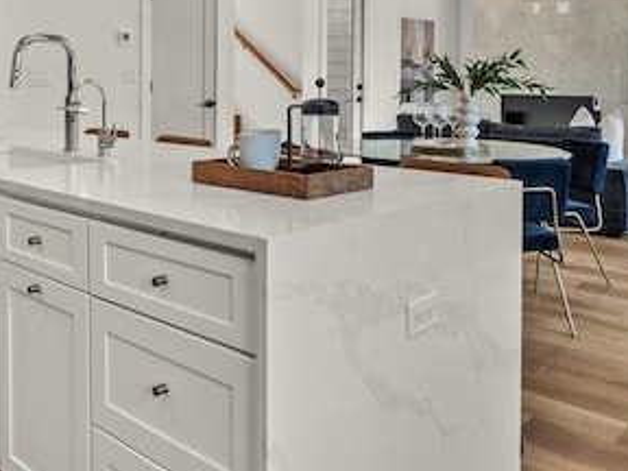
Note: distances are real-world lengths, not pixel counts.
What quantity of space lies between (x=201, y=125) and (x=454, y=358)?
16.4ft

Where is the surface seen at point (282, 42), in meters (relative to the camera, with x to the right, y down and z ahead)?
(-0.32, -1.94, 7.44)

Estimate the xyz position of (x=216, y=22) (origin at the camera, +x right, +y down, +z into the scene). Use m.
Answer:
(-0.84, -1.83, 6.32)

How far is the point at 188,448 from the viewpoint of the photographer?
1487 mm

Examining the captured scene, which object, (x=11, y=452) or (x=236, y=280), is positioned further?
(x=11, y=452)

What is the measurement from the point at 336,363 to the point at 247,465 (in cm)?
23

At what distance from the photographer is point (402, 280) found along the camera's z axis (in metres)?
1.57

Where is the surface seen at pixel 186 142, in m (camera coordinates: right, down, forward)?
(-0.58, -0.42, 3.37)

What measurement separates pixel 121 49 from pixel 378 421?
4710 millimetres

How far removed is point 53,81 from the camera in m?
5.27

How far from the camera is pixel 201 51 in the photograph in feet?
20.7

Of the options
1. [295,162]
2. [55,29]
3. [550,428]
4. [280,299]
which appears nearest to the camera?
[280,299]

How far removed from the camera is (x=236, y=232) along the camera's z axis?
1309 mm

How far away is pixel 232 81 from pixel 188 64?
47 centimetres

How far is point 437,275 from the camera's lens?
5.50 feet

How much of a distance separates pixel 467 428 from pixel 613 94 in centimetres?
736

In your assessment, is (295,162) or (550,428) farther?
(550,428)

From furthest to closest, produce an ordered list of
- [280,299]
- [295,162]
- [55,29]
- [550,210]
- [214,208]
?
[55,29], [550,210], [295,162], [214,208], [280,299]

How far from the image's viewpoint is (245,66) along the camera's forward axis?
7596 millimetres

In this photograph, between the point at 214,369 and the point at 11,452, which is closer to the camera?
the point at 214,369

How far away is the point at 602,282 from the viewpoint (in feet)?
14.7

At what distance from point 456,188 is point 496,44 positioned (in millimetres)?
7819

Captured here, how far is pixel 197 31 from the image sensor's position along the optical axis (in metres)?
6.23
